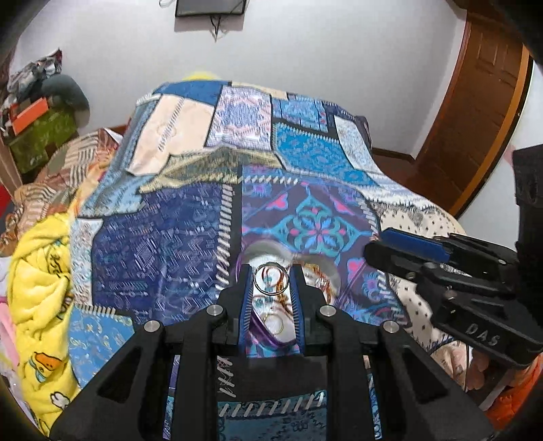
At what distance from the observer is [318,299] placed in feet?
0.290

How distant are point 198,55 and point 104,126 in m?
0.850

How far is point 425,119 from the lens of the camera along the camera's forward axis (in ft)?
4.955

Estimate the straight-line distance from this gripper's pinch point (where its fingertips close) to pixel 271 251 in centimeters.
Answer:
7.5

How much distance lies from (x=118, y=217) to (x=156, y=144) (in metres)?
0.236

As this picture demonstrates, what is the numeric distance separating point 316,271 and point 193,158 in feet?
1.114

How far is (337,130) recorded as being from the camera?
25.34 inches

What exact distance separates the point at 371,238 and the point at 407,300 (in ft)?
0.339

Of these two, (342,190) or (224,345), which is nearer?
(224,345)

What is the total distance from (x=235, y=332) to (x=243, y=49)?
1.407m

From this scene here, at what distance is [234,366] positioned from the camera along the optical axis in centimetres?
14.1

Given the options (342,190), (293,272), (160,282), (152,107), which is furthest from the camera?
(152,107)

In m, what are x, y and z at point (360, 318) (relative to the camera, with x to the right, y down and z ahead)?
(0.098, 0.111, 0.199)

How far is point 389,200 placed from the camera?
354 millimetres

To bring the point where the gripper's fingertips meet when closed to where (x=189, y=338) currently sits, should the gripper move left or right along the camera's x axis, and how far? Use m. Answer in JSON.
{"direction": "left", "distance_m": 0.029}

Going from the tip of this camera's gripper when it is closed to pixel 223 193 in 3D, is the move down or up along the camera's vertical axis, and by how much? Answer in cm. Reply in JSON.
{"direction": "up", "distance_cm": 6.8}

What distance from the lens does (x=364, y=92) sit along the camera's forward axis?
1291 millimetres

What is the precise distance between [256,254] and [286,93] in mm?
702

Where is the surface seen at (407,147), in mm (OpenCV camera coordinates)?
(1422, -748, 1777)

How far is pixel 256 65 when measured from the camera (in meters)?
1.060

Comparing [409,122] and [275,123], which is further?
[409,122]

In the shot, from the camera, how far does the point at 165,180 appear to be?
1.013ft

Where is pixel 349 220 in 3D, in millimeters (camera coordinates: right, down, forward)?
(104, 3, 271)

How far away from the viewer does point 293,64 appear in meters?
1.087

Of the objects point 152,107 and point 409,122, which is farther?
point 409,122

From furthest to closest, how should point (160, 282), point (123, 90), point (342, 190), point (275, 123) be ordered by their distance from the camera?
point (123, 90) → point (275, 123) → point (342, 190) → point (160, 282)

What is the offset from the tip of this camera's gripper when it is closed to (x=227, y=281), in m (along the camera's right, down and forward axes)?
(-0.044, 0.027, 0.064)
